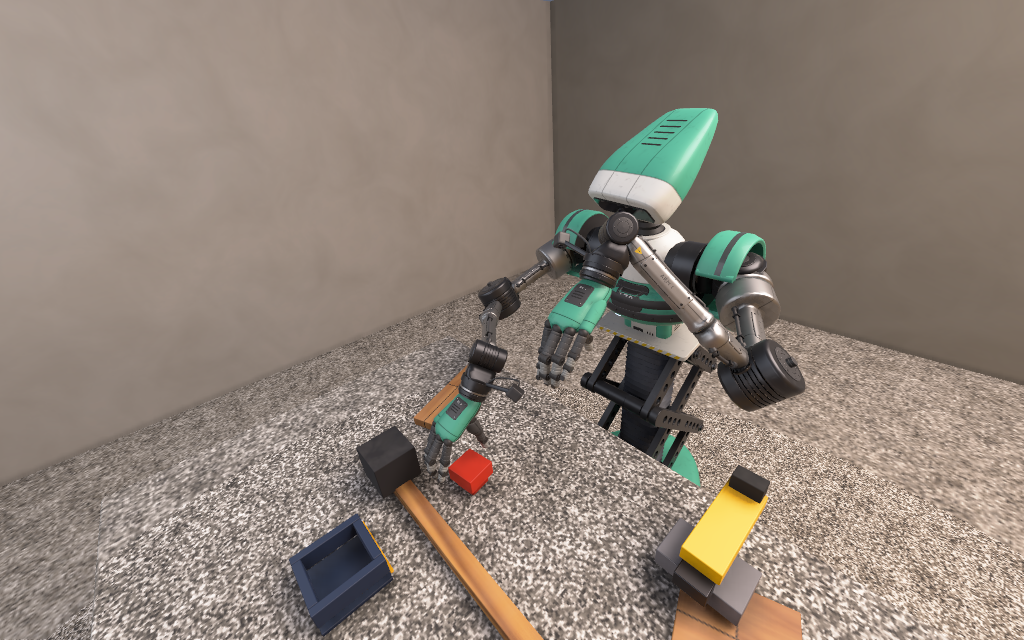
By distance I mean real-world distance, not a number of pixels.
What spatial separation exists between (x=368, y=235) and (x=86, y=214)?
138.7cm

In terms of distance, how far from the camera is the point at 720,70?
2519 millimetres

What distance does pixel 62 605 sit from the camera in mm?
1423

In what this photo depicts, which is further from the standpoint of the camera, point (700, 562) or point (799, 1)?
point (799, 1)

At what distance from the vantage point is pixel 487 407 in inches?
41.02

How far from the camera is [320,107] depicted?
2363 mm

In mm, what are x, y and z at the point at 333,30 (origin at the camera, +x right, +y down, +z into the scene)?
(-1059, -1717, 2286)

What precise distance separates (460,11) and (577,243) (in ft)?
8.797

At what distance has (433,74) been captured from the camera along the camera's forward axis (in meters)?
2.760

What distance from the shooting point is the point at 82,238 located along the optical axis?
1874 millimetres

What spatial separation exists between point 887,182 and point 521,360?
2.315 meters

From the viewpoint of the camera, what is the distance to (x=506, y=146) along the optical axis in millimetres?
3380

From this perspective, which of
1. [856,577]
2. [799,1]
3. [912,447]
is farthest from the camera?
[799,1]

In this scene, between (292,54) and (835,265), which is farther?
(835,265)

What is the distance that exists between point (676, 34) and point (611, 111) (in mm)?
665

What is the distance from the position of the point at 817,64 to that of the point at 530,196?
87.44 inches

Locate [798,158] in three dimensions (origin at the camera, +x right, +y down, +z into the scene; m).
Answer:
(1.776, -1.001, 2.389)

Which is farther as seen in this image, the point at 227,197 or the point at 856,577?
the point at 227,197

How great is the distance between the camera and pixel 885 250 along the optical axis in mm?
2250

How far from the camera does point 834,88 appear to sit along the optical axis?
215.8 centimetres

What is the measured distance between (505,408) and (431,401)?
0.202 meters

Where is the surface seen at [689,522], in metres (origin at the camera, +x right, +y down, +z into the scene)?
(0.332, 0.378, 0.720)

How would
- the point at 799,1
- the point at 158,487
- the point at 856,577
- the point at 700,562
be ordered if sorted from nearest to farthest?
the point at 700,562 < the point at 158,487 < the point at 856,577 < the point at 799,1
